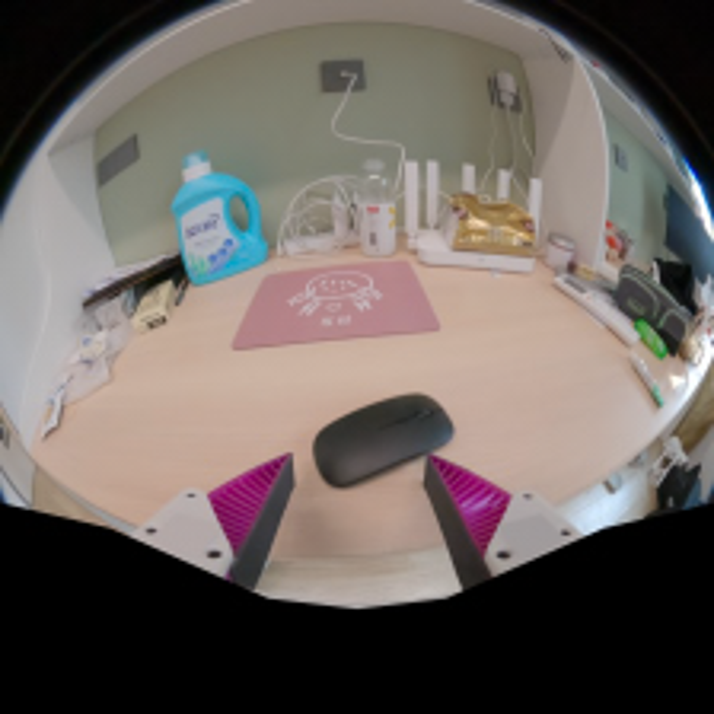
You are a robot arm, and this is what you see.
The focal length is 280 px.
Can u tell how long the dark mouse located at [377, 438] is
Probably 10.5 cm.

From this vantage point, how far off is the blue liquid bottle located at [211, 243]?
Maybe 44.8 cm.

